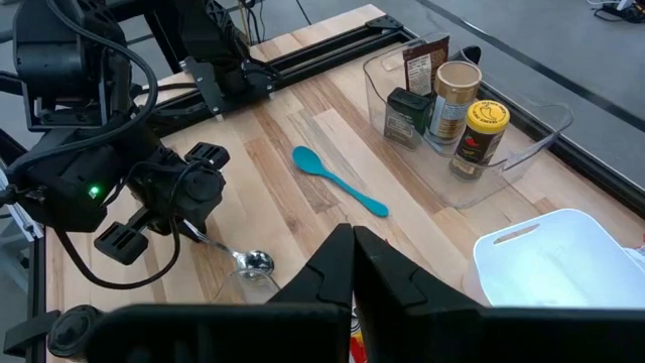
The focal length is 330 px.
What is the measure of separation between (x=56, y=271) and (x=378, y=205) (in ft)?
1.488

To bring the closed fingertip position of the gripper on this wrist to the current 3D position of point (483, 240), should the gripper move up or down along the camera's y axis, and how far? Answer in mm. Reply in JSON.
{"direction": "down", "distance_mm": 40}

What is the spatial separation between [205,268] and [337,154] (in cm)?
25.9

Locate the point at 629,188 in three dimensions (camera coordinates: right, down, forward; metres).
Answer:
(0.407, 0.006, 0.431)

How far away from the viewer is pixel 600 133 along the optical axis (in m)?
1.693

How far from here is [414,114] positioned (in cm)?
46.3

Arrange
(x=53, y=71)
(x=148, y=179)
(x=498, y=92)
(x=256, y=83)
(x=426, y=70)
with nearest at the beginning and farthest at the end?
(x=53, y=71) → (x=148, y=179) → (x=426, y=70) → (x=498, y=92) → (x=256, y=83)

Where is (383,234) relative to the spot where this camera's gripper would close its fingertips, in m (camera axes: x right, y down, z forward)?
(0.070, 0.050, 0.330)

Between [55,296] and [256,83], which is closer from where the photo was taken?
[55,296]

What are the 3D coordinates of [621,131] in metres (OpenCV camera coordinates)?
(1.548, -0.269, 1.685)

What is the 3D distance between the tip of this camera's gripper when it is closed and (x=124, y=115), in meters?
0.269

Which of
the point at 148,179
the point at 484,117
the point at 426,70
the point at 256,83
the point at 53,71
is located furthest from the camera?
the point at 256,83

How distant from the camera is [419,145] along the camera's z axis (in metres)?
0.517

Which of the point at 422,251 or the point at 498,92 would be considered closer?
the point at 422,251

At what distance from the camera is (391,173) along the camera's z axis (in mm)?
499

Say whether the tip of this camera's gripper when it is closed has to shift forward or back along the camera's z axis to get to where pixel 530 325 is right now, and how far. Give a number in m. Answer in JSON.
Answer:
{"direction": "back", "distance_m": 0.074}

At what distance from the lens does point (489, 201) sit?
0.456m

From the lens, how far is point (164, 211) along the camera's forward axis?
359 millimetres

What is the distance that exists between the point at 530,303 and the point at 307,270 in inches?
15.72

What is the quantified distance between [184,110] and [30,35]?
13.14 inches

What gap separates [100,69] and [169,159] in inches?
4.38

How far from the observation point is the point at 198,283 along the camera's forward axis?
419mm

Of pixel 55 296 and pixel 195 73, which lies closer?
pixel 55 296

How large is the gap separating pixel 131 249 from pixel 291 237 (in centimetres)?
19.0

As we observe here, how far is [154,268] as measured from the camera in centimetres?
43.7

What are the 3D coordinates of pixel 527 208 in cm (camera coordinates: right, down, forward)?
(27.9, 3.4, 44.4)

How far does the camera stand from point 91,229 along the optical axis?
0.946ft
